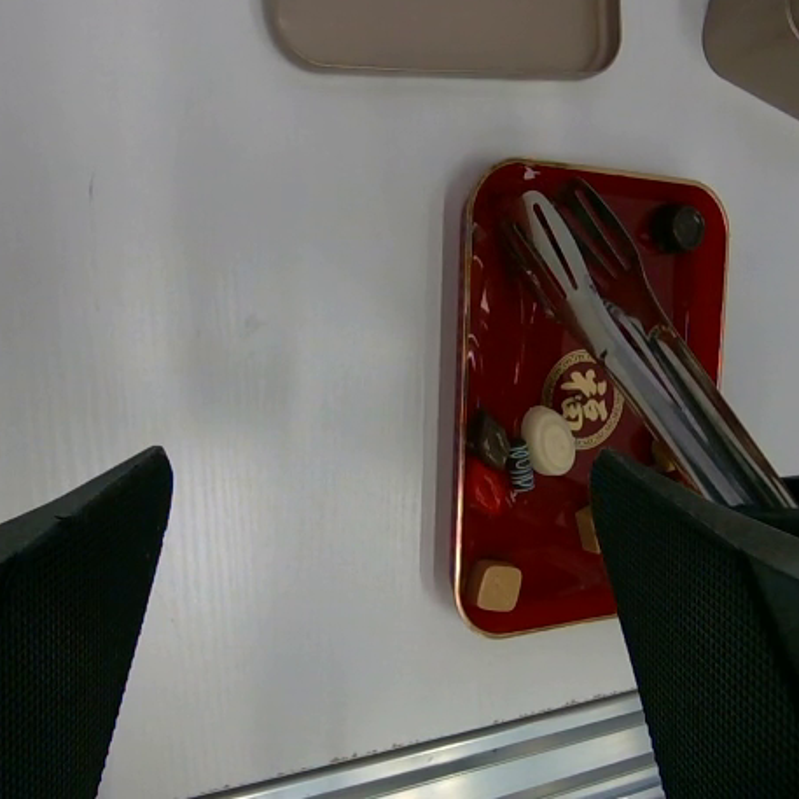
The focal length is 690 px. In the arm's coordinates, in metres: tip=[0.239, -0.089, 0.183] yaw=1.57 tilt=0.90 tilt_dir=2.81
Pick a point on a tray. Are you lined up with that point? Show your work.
Tray: pixel (464, 399)
Where the gripper would land if lowered straight down: (239, 407)
Error right in the picture ≈ 0.108 m
Error up in the picture ≈ 0.001 m
Picture right, in the arm's axes = (cos(yaw), sin(yaw)) = (cos(1.57), sin(1.57)) = (0.001, 1.000)
Picture up, in the arm's axes = (-sin(yaw), cos(yaw)) = (-1.000, 0.001)
Move = error right × picture right + error up × picture up = 0.108 × (0.001, 1.000) + 0.001 × (-1.000, 0.001) = (-0.001, 0.108) m
Target = tip + move = (0.239, -0.089) + (-0.001, 0.108) = (0.238, 0.019) m
Length of the move = √((-0.001)² + 0.108²) = 0.108 m
Lined up (within 0.02 m)? 0.108 ≥ 0.02, so no
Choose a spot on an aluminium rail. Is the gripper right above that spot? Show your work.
Aluminium rail: pixel (534, 756)
Where the gripper would land if lowered straight down: (239, 407)
Error right in the picture ≈ 0.164 m
Error up in the picture ≈ -0.205 m
Picture right, in the arm's axes = (cos(yaw), sin(yaw)) = (cos(1.57), sin(1.57)) = (0.001, 1.000)
Picture up, in the arm's axes = (-sin(yaw), cos(yaw)) = (-1.000, 0.001)
Move = error right × picture right + error up × picture up = 0.164 × (0.001, 1.000) + (-0.205) × (-1.000, 0.001) = (0.205, 0.164) m
Target = tip + move = (0.239, -0.089) + (0.205, 0.164) = (0.444, 0.075) m
Length of the move = √(0.205² + 0.164²) = 0.263 m
Lined up (within 0.02 m)? 0.263 ≥ 0.02, so no
